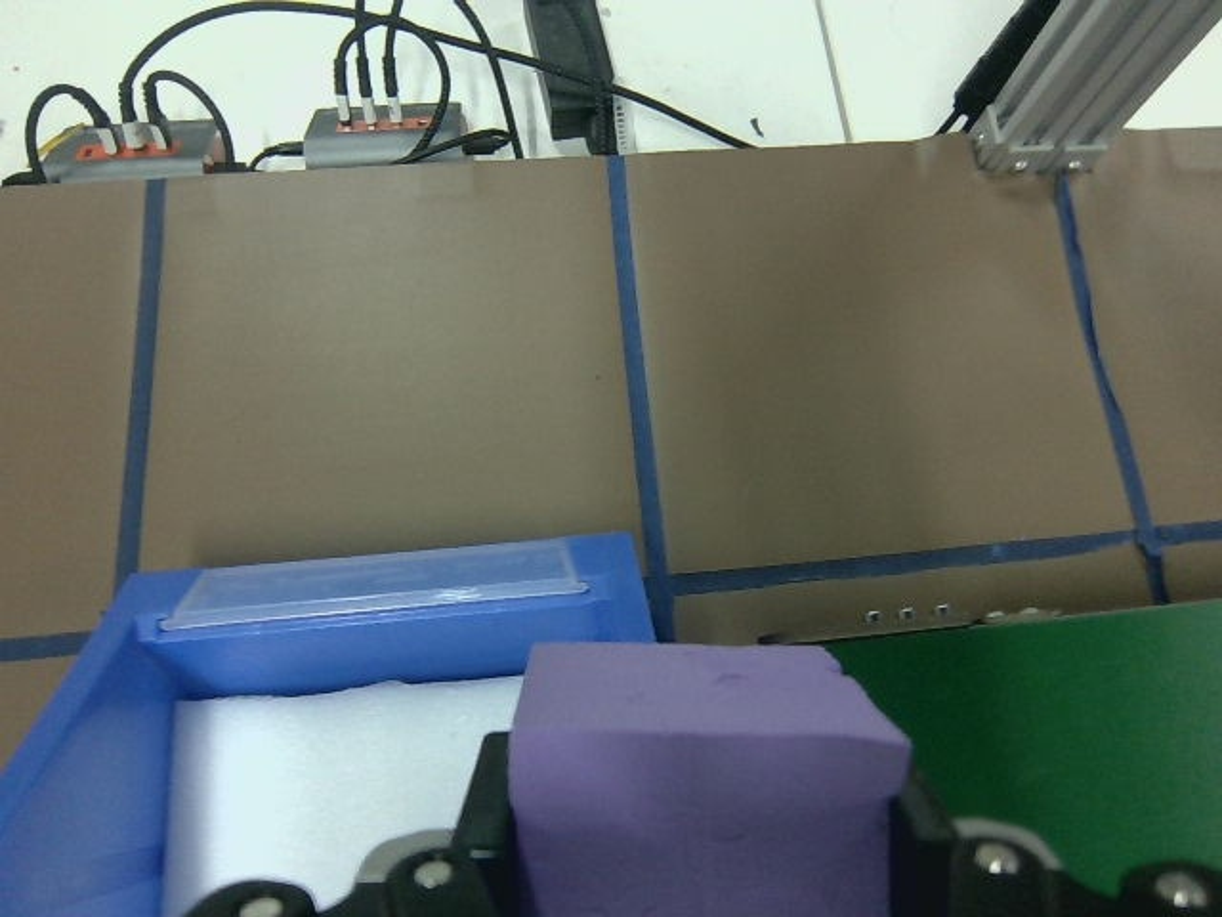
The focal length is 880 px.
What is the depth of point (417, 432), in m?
0.429
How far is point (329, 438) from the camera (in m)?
0.425
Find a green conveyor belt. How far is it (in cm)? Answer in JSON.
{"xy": [1072, 726], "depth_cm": 33.5}
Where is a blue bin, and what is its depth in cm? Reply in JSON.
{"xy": [430, 616], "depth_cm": 33.6}
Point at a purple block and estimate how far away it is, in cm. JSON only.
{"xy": [711, 782], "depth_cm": 13.2}
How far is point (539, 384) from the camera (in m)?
0.440
